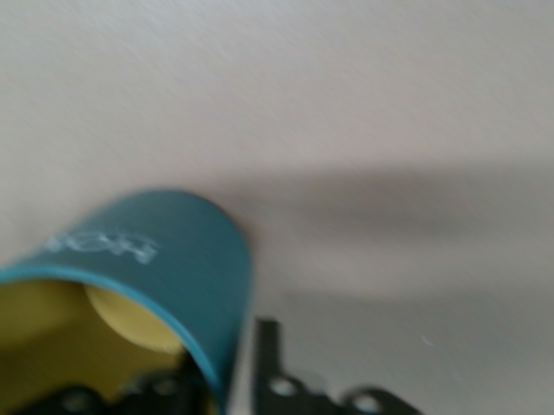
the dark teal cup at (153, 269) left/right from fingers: 2 centimeters left
